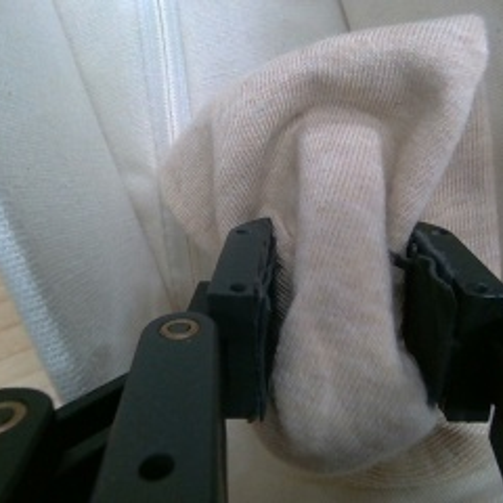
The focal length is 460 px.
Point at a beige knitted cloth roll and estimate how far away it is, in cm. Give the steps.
Location: (338, 145)
Edges: (319, 42), (345, 471)
Apparent size = sqrt((345 - 319)^2 + (471 - 42)^2) = 430 px
Physical size: about 8.7 cm
Depth = focal length * physical size / apparent size = 460 * 8.7 / 430 = 9.3 cm
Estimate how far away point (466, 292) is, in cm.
7.8
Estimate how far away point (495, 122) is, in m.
0.095
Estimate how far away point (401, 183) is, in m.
0.098
